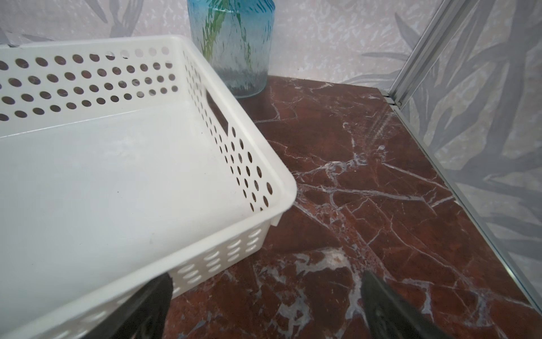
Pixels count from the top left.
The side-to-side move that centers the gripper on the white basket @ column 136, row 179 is 136 mm left.
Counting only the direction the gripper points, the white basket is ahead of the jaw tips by 111 mm.
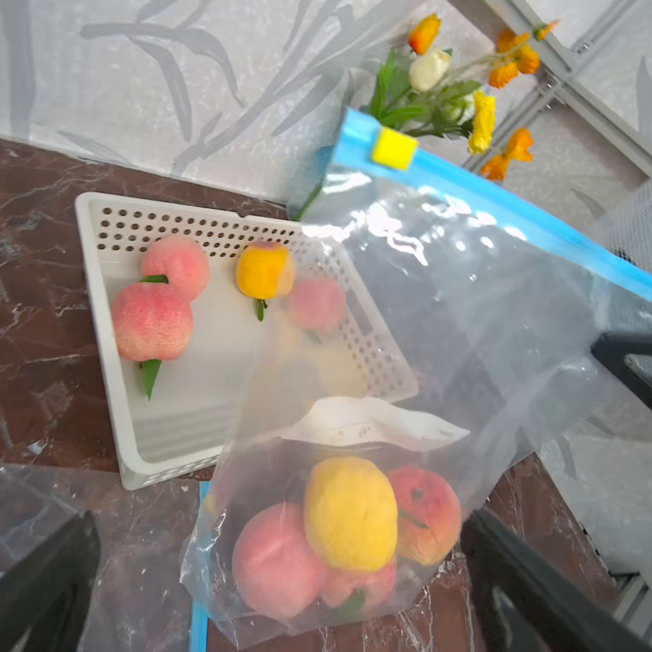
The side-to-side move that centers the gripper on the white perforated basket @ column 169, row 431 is 106 mm left.
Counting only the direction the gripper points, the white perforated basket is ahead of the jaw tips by 205 mm.
